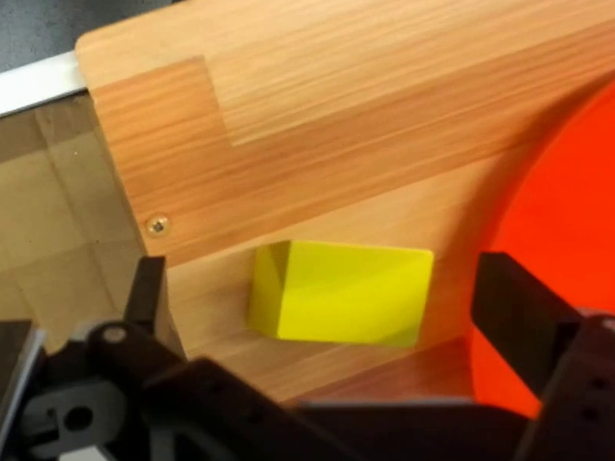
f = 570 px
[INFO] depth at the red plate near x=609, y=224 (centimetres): 20.0
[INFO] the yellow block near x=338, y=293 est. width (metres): 0.031
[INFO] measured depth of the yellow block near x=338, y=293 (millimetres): 176
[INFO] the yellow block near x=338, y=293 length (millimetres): 55
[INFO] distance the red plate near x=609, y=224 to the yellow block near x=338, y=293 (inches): 4.2
